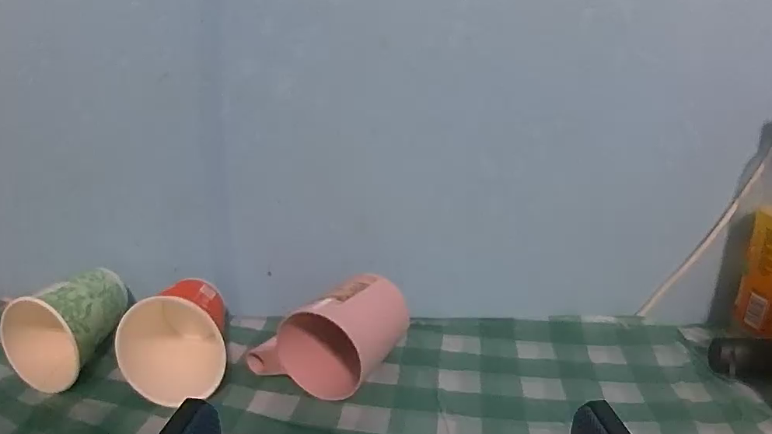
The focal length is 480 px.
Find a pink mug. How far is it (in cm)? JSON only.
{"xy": [327, 344], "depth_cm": 38.0}
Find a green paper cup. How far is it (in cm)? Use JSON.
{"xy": [55, 344], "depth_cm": 35.3}
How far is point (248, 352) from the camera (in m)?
0.38
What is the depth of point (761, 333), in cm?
38.0
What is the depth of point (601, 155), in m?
0.40
